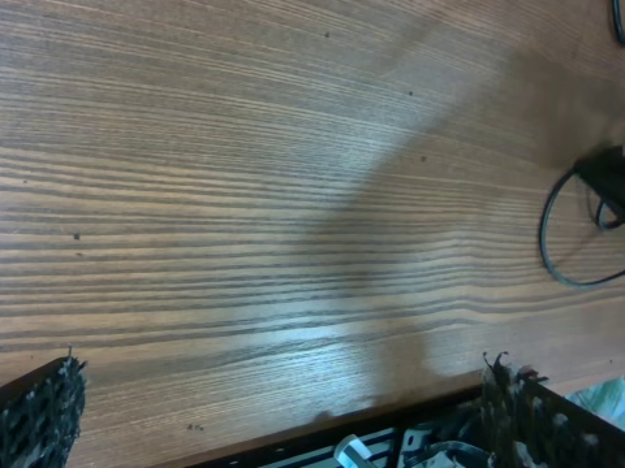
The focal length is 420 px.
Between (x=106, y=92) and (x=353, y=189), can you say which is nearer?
(x=106, y=92)

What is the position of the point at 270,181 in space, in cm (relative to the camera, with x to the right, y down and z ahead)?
(-2.9, -3.6, 28.8)

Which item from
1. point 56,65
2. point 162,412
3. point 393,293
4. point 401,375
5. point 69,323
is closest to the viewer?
point 56,65

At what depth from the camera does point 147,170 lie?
24.6 centimetres

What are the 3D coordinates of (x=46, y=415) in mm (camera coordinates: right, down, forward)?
(-51, 35, 78)

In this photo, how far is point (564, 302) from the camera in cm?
53.3

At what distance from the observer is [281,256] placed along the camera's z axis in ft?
1.014

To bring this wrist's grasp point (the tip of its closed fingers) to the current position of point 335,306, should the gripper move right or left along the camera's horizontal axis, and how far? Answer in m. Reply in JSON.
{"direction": "right", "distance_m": 0.024}

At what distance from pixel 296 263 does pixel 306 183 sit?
0.060 meters

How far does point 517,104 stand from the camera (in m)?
0.396

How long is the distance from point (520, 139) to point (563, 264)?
187 mm

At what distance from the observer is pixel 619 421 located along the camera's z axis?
2.083 metres

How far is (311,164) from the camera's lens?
0.989ft

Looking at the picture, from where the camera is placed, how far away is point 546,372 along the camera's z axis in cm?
55.9

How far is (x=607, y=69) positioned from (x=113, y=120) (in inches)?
19.07

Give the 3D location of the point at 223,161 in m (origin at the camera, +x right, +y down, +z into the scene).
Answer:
(-0.057, -0.046, 0.268)

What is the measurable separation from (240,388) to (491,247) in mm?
280

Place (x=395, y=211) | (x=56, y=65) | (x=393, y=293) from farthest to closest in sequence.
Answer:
(x=393, y=293) > (x=395, y=211) > (x=56, y=65)

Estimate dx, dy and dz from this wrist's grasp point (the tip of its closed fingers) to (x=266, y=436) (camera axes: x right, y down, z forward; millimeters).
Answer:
(-33, 134, 253)

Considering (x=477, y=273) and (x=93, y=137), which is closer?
(x=93, y=137)

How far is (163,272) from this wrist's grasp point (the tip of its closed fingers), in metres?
0.194

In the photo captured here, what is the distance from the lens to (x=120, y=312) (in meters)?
0.260

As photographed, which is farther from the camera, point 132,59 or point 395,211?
point 395,211

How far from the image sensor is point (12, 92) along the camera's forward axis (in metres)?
0.203

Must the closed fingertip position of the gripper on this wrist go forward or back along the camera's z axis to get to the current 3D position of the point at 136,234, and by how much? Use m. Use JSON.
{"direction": "forward", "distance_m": 0.157}

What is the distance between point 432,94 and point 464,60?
0.041 metres

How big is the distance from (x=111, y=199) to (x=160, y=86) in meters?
0.071
